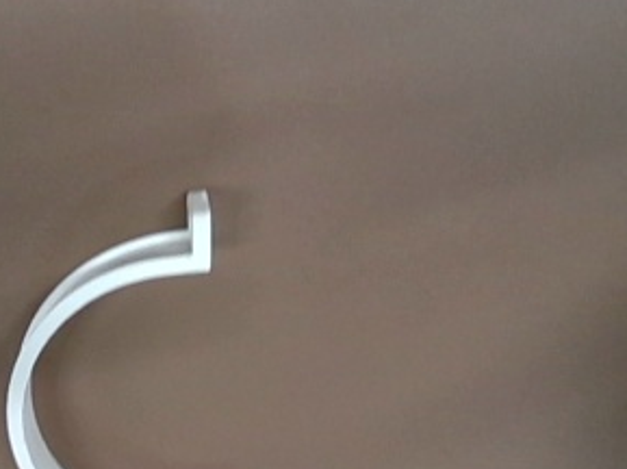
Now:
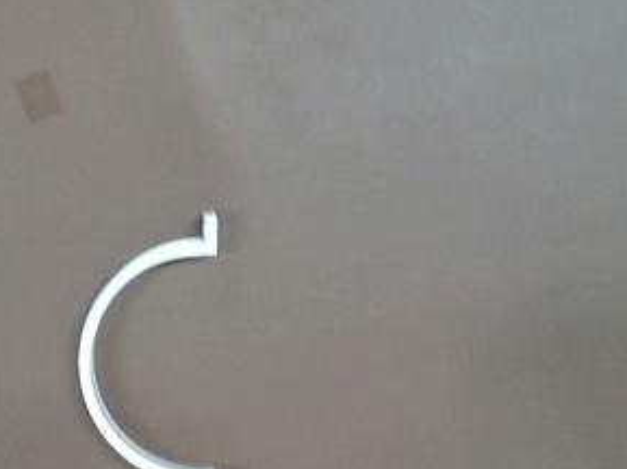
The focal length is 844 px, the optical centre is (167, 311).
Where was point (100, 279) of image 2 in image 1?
[32, 295]
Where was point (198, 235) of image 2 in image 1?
[181, 232]
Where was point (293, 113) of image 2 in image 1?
[338, 20]
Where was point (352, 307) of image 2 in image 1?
[414, 318]
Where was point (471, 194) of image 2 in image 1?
[617, 144]
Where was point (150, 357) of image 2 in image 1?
[113, 398]
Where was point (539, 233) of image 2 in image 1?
out of view
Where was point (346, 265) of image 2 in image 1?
[409, 260]
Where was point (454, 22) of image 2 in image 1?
out of view
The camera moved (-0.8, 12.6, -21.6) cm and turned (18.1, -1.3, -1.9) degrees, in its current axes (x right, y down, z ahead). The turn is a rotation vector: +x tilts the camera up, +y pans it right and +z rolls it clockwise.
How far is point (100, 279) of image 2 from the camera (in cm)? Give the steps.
Same point in image 1: (32, 295)
Lens distortion: small
With the camera's turn undone = (32, 295) rotated by (-18.1, 1.3, 1.9) degrees = (42, 564)
Parallax in y = 564 - 279 = 285 px
Pixels from centre = 564 - 311 = 253 px
Depth = (focal length * move down - pixels from centre * move ahead) / parallax = (844 * 12.6 - 253 * (-21.6)) / 285 = (10634.4 - (-5464.8)) / 285 = 16099.2 / 285 = 56.5 cm
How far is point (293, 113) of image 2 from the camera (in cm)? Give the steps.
Same point in image 1: (338, 20)
Lens distortion: small
With the camera's turn undone = (338, 20) rotated by (-18.1, 1.3, 1.9) degrees = (353, 302)
Parallax in y = 302 - 113 = 189 px
Pixels from centre = 302 - 311 = -9 px
Depth = (focal length * move down - pixels from centre * move ahead) / parallax = (844 * 12.6 - (-9) * (-21.6)) / 189 = (10634.4 - 194.4) / 189 = 10440 / 189 = 55.2 cm
